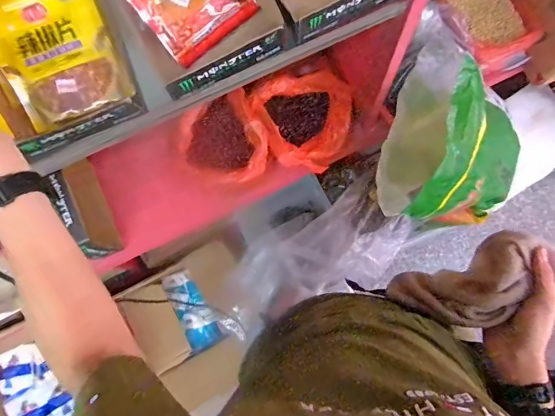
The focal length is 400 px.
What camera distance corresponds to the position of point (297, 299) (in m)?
0.806

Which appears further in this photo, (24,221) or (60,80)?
(60,80)

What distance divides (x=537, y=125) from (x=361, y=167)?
0.833 meters

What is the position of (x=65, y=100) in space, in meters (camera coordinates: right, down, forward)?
(-0.275, -0.140, 0.542)

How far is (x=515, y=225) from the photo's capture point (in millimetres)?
1394

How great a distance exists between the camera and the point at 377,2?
1.850 ft

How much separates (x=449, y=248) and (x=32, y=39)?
1.334 metres

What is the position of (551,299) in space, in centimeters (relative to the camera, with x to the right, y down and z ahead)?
(29.4, 9.8, 40.5)

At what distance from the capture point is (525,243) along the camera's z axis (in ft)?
1.361

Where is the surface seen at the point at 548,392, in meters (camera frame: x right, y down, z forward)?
(0.280, 0.191, 0.391)

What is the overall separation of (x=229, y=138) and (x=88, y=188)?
0.347 metres

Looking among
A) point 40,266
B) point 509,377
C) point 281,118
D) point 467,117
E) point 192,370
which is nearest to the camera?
point 40,266

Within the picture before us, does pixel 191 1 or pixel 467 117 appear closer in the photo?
pixel 191 1

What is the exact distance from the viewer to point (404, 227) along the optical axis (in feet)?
3.365

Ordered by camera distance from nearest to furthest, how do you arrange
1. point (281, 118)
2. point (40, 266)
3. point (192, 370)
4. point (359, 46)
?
point (40, 266) → point (359, 46) → point (281, 118) → point (192, 370)

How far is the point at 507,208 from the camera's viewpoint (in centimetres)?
143.2

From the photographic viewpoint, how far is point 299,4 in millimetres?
585

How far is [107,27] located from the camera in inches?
21.27

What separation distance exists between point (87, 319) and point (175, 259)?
2.599 feet

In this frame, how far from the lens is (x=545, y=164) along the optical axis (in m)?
1.428

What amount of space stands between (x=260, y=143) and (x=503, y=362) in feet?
2.139

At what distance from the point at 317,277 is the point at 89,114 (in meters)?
0.656
